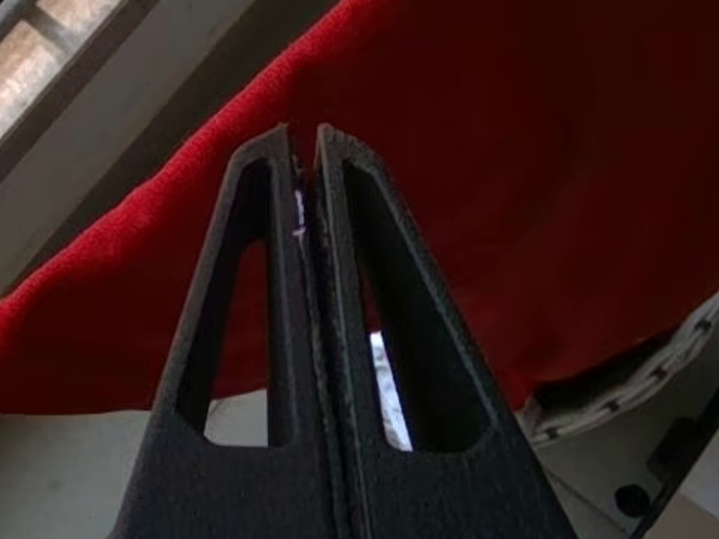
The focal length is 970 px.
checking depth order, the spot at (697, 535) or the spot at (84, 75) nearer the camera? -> The spot at (697, 535) is in front.
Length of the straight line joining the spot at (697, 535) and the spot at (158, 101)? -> roughly 0.657 m
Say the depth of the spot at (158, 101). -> That's 1.033 m.
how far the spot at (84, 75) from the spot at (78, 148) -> About 0.103 m.
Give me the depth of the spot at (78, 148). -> It's 0.957 m away.
